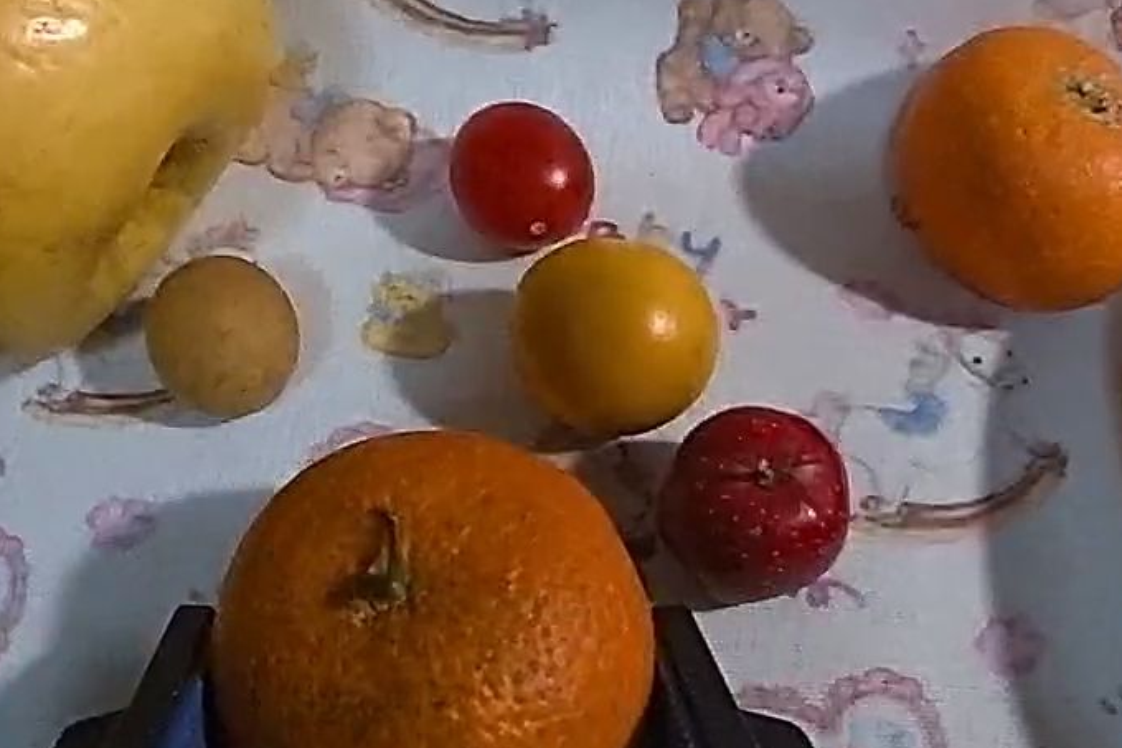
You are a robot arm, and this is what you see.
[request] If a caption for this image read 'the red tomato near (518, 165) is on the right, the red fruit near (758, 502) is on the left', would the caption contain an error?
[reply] yes
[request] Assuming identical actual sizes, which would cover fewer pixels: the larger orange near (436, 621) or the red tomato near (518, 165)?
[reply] the red tomato
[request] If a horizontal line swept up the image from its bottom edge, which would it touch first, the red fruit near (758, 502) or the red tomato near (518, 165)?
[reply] the red fruit
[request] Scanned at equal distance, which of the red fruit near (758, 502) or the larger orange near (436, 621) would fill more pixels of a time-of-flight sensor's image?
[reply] the larger orange
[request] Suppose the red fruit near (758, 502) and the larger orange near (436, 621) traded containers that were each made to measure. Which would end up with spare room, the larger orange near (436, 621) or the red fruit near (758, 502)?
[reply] the red fruit
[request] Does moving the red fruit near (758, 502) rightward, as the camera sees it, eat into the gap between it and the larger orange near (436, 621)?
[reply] no
